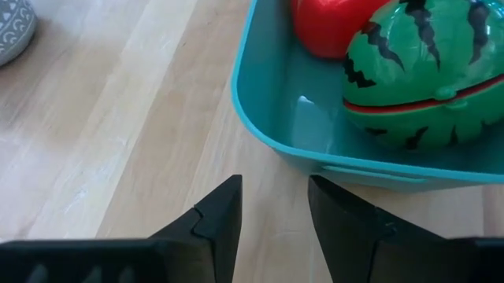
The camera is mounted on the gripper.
Q: Suppose two grippers wait at opposite side edges of the image. Which one, right or left, has the shorter reach to the grey patterned pot at column 18, row 19?
A: left
Q: Which half of the photo would a careless crop have to discard to lose the part of the grey patterned pot at column 18, row 19, right or left?
A: left
